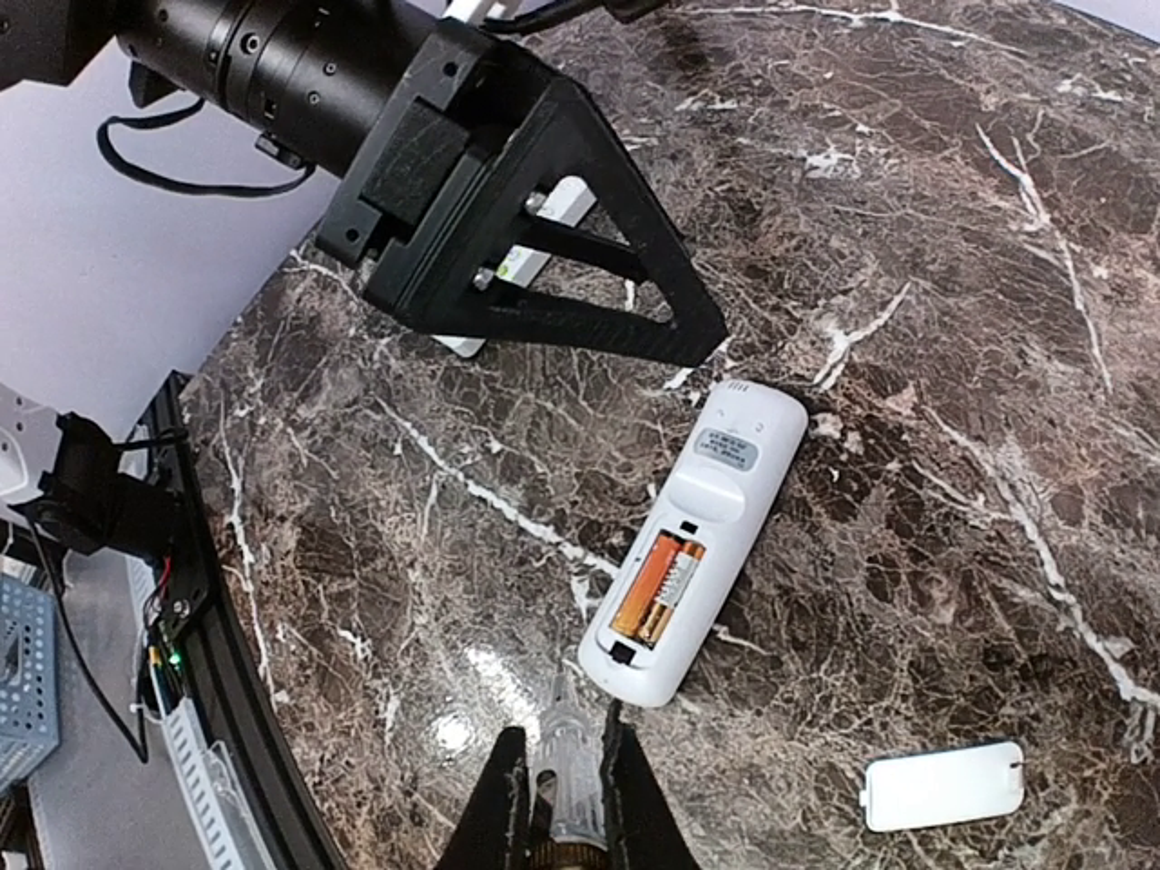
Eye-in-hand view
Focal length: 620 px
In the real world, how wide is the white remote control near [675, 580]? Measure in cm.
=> 4.3 centimeters wide.
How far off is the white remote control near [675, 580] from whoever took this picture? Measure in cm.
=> That's 23.4 centimeters.
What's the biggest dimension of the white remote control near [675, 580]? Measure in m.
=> Approximately 0.140 meters.
